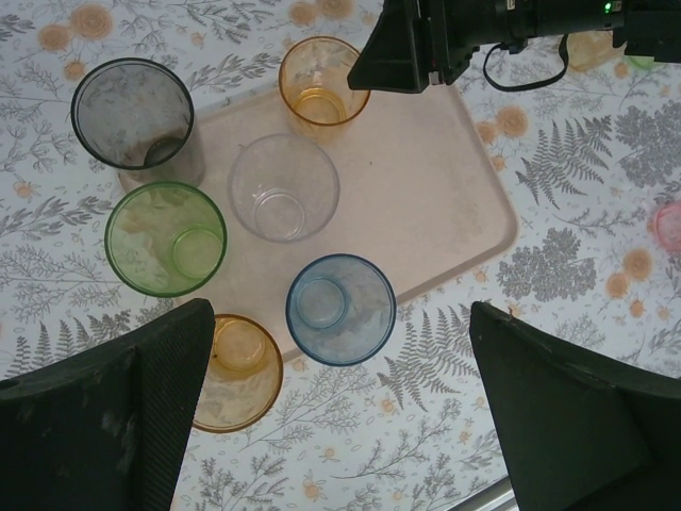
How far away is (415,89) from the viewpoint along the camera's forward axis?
0.331 metres

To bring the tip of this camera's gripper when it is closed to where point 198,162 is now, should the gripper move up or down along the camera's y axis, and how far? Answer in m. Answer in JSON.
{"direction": "up", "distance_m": 0.103}

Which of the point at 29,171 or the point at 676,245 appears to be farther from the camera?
the point at 676,245

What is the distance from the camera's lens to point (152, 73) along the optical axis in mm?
309

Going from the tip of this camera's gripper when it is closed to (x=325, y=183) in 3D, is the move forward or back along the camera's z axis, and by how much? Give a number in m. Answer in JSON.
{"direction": "forward", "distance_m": 0.196}

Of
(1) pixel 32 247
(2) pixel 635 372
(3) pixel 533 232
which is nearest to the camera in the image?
(2) pixel 635 372

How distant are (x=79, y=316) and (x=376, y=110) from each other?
0.382m

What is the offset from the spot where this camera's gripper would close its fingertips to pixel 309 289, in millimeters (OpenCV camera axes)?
(-30, 16, 293)

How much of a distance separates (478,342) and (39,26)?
0.528 metres

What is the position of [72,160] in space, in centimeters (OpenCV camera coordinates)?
(-26.9, -9.8, 42.1)

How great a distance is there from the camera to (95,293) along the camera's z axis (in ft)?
1.362

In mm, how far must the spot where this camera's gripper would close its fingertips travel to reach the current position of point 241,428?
189

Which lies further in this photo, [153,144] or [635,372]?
[153,144]

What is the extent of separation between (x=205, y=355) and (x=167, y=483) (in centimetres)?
4.1

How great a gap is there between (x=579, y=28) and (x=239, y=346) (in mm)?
384

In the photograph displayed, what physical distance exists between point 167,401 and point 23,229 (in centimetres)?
40.5

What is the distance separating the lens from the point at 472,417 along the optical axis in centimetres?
46.7

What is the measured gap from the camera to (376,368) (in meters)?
0.454

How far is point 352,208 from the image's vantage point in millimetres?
460

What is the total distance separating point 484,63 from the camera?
0.498m

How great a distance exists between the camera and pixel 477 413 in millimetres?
468

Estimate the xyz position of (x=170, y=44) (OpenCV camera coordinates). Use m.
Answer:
(-0.179, -0.229, 0.446)

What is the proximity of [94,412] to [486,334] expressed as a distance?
0.106 m

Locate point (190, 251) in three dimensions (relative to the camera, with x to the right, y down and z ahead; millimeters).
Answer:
(-149, -5, 425)

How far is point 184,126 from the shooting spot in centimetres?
37.8

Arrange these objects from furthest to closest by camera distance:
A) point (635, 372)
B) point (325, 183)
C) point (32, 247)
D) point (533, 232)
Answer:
point (533, 232) → point (32, 247) → point (325, 183) → point (635, 372)

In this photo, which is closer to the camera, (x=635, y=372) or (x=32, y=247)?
(x=635, y=372)
